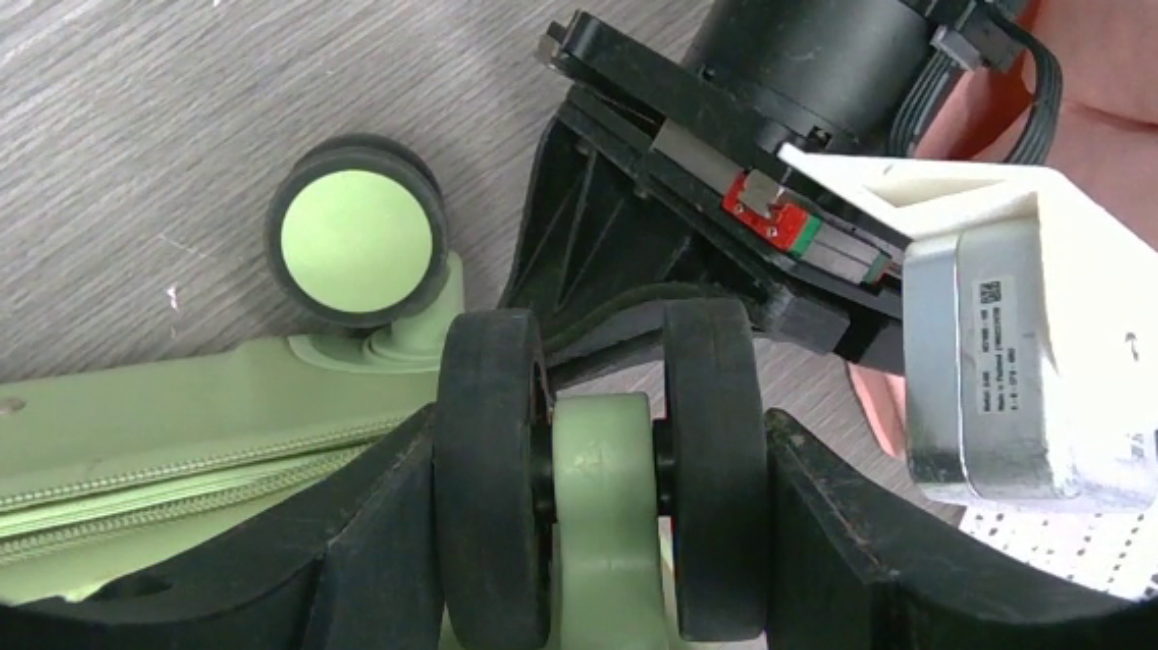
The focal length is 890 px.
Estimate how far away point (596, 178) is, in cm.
21.7
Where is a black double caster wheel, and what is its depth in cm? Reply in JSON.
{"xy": [357, 249], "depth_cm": 27.1}
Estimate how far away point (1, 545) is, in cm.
19.1
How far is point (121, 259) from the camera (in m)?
0.289
